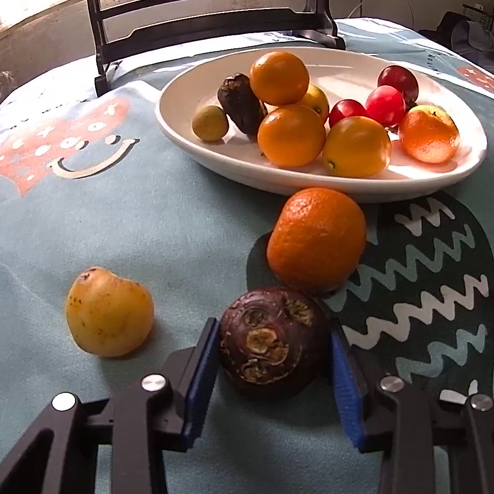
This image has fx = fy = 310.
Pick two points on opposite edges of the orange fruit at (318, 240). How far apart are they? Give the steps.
Physical span ≈ 3.9 cm
Edges: (276, 223), (360, 258)
Apparent span = √((360 − 276)² + (258 − 223)²) = 91 px
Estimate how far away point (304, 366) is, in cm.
10.4
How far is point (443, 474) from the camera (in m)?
0.08
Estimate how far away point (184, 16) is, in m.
0.79
